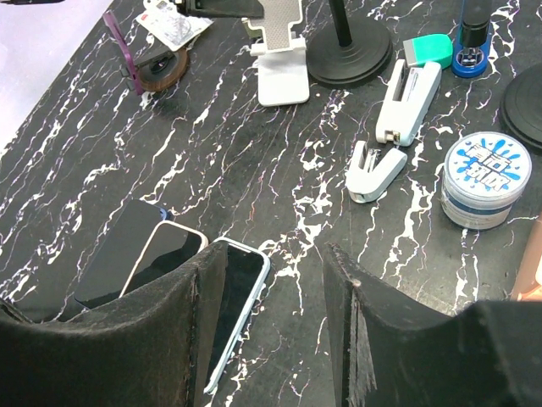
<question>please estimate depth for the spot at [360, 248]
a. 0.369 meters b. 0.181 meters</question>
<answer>a.</answer>
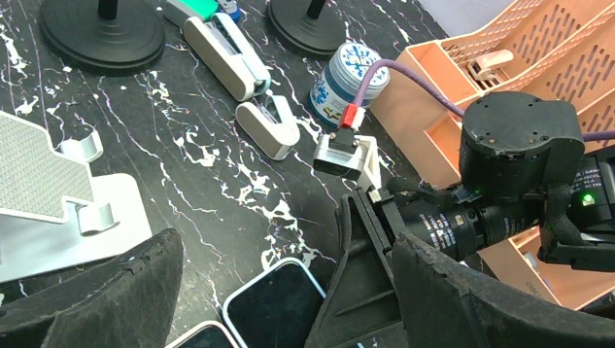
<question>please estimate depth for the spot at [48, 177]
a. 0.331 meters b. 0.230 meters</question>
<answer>b.</answer>
